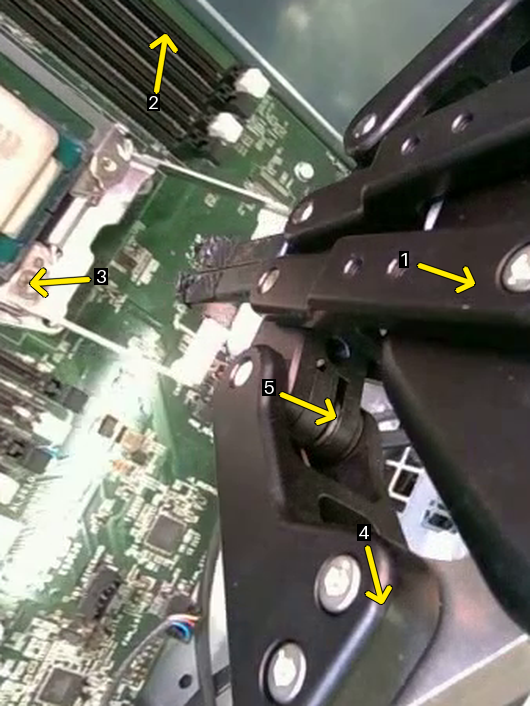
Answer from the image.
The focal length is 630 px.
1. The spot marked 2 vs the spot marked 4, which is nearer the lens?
the spot marked 4
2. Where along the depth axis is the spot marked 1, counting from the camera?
roughly 67 millimeters
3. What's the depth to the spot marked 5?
roughly 110 millimeters
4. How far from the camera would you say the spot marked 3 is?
roughly 190 millimeters
